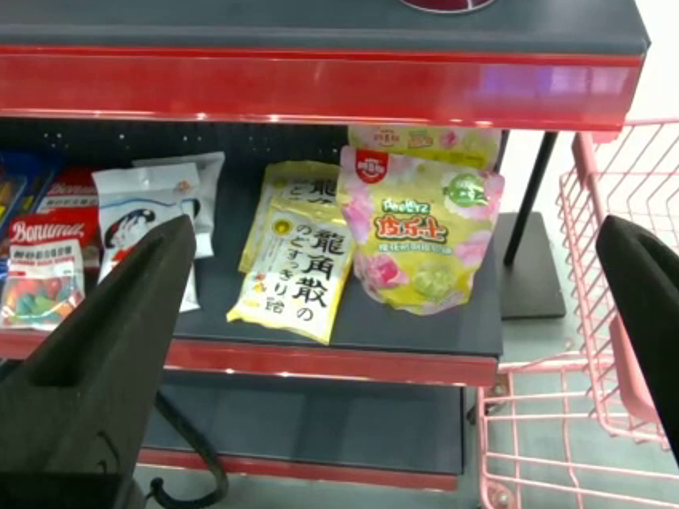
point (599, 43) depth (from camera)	26.4 cm
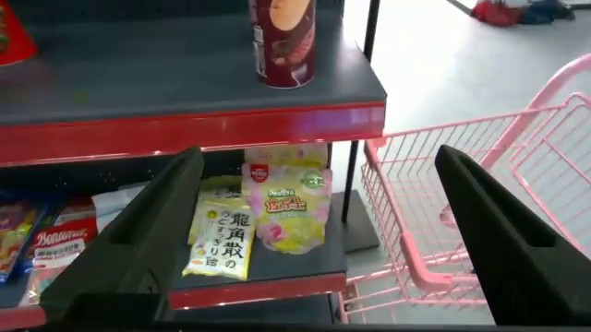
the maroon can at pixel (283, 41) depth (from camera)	29.4 cm
